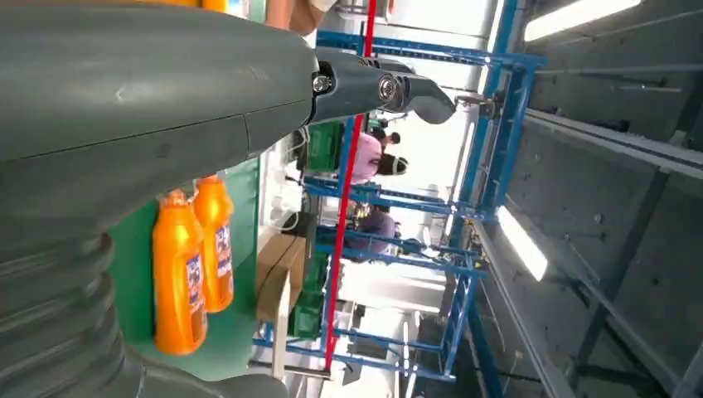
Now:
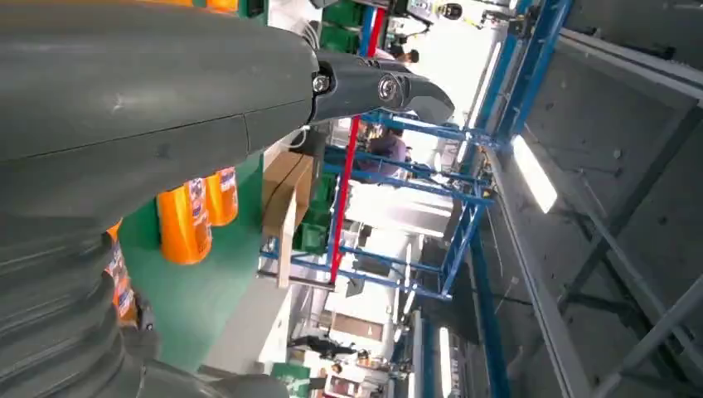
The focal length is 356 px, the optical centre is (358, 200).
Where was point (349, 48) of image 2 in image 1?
[335, 134]
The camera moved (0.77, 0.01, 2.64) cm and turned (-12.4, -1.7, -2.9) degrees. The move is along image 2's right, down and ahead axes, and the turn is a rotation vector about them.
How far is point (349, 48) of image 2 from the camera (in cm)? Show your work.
Same point in image 1: (335, 134)
Lens distortion: small
With the camera's turn undone = (335, 134) rotated by (12.4, 1.7, 2.9) degrees = (350, 49)
Disparity in x = 350 − 349 = 1 px, too small to triangulate
Depth ≈ 213.9 cm
